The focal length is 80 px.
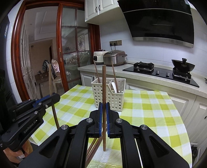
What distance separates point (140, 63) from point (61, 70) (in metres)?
1.128

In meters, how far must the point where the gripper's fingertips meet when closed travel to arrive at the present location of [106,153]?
0.192

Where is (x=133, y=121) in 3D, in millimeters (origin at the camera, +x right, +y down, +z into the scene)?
(128, 159, 309)

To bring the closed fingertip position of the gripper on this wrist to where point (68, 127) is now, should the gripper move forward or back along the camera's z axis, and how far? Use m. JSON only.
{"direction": "back", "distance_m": 0.067}

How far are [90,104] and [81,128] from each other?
403 millimetres

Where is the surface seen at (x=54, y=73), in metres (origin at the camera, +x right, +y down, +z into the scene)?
(-1.590, -0.404, 2.193)

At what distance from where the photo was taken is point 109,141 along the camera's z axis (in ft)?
0.757

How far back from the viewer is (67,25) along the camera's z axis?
0.984 meters

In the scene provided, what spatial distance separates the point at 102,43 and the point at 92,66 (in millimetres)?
602

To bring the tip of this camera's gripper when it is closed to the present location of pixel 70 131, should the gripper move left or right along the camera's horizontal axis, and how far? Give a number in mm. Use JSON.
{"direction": "left", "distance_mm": 34}

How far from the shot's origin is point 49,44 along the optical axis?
146.90 inches

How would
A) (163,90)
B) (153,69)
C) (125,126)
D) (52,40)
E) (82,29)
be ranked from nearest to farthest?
(125,126)
(163,90)
(153,69)
(82,29)
(52,40)

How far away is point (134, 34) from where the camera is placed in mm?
876

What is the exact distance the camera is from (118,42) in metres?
1.217

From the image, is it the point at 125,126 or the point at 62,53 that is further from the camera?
the point at 62,53

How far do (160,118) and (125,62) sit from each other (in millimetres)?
972

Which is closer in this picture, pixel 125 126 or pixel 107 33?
pixel 125 126

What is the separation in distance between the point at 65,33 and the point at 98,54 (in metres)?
0.706

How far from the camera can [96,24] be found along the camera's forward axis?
1238mm

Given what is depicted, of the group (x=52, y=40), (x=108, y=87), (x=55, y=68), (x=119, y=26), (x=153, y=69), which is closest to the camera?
(x=108, y=87)

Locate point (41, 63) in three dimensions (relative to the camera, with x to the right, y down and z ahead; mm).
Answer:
(-3931, -1369, 3755)

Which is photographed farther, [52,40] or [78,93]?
[52,40]

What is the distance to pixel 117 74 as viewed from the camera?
0.747 metres

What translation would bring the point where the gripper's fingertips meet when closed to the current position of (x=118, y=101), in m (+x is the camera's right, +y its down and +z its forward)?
(0.064, 0.034, 0.224)

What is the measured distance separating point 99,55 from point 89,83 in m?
0.484

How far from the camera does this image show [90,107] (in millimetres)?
431

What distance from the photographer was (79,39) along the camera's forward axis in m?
1.269
